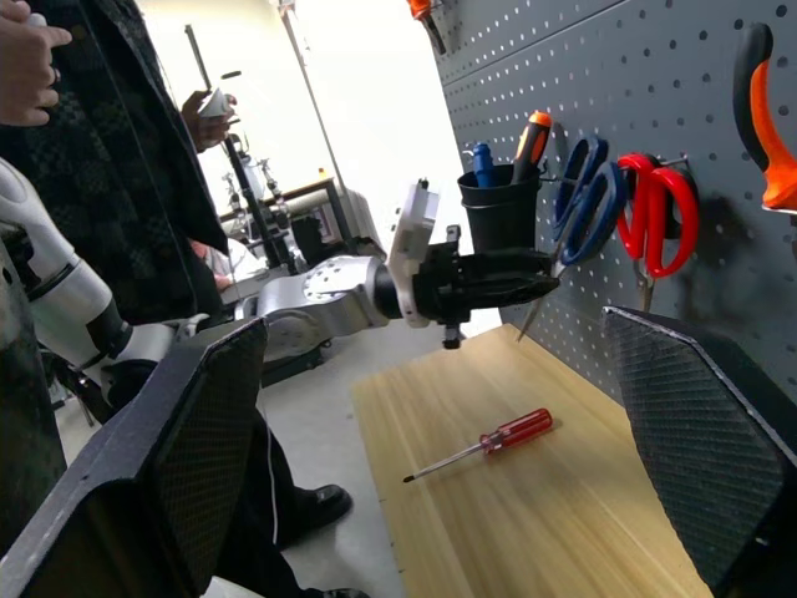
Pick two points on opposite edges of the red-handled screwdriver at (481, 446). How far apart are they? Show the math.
Physical size ≈ 17.6 cm
Endpoints: (403, 482), (550, 416)
Size in pixels = sqrt((550 - 403)^2 + (482 - 416)^2) = 161 px
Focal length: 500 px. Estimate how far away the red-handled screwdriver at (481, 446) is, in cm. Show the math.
Depth = focal length * physical size / size in pixels = 500 * 17.6 / 161 = 54.7 cm
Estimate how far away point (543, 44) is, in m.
0.443
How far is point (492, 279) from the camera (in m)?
0.381
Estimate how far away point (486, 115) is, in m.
0.615
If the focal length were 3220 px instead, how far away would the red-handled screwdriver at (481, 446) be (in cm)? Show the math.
Depth = focal length * physical size / size in pixels = 3220 * 17.6 / 161 = 352.0 cm
